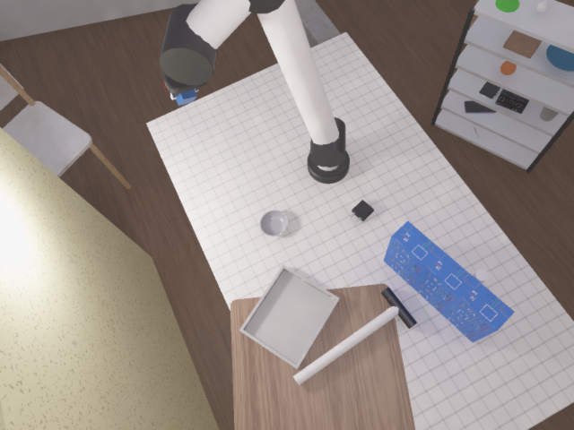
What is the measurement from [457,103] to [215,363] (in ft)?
5.66

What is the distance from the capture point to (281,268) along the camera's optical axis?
1.19m

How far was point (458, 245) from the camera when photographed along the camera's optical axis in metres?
1.19

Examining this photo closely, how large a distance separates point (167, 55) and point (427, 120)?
1.94 m

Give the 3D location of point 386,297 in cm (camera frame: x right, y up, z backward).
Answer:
(25.1, -21.0, -113.3)

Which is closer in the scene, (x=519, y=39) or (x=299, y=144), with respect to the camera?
(x=299, y=144)

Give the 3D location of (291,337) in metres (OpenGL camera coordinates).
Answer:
(0.012, -0.310, -1.131)

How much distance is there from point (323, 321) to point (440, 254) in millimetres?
332

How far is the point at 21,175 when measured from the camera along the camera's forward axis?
3.977ft

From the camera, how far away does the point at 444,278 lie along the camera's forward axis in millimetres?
974

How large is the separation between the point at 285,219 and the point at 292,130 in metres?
0.31

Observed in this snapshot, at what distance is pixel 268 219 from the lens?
1266 millimetres

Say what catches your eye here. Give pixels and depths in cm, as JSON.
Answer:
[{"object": "hammer", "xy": [360, 335], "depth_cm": 109.6}, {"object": "box", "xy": [445, 284], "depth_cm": 97.2}, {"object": "tray", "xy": [290, 316], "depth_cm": 115.2}, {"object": "bowl", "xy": [273, 223], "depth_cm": 126.2}]

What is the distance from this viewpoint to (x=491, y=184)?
2240 millimetres

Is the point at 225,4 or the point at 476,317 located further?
the point at 476,317

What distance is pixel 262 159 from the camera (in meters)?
1.35

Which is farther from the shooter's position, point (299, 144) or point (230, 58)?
point (230, 58)

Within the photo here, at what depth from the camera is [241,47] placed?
2767mm
